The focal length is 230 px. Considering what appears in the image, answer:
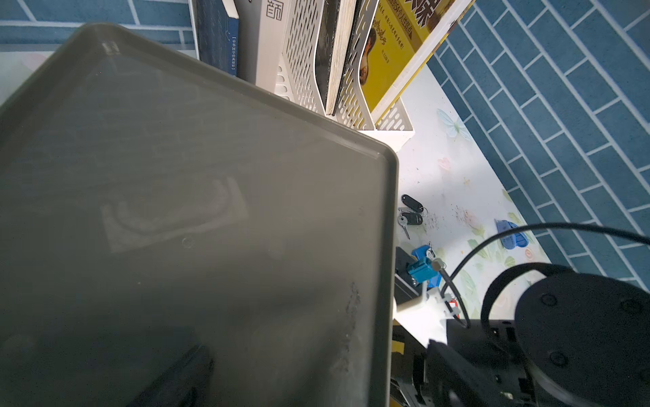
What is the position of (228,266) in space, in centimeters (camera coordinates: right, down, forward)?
(-4.4, 2.2, 11.2)

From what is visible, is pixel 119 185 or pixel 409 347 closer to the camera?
pixel 119 185

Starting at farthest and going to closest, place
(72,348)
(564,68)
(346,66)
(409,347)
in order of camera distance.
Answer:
(564,68)
(346,66)
(409,347)
(72,348)

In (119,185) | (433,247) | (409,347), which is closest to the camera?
(119,185)

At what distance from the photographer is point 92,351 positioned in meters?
0.087

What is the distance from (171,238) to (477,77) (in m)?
0.780

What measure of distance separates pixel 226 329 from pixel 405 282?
0.325 metres

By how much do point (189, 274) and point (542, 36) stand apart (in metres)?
0.761

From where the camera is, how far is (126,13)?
364 mm

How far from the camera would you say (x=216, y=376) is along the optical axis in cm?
9.4

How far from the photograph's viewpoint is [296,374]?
0.104 m

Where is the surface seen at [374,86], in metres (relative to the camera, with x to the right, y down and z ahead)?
(0.101, -0.219, 0.405)

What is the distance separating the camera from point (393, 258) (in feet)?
0.430

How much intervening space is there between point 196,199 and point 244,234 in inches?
1.20

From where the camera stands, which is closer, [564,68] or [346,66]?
[346,66]

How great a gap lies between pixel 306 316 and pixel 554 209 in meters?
0.716

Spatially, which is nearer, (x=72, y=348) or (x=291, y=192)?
(x=72, y=348)

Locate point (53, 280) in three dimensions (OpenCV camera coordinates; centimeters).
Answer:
(-10.5, 2.3, 9.0)

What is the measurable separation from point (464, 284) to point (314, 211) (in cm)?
42.2

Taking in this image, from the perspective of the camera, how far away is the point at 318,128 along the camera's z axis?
15.5cm

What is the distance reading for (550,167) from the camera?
52.8 centimetres

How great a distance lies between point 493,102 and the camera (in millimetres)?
585

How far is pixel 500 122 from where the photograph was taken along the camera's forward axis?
1.914 ft
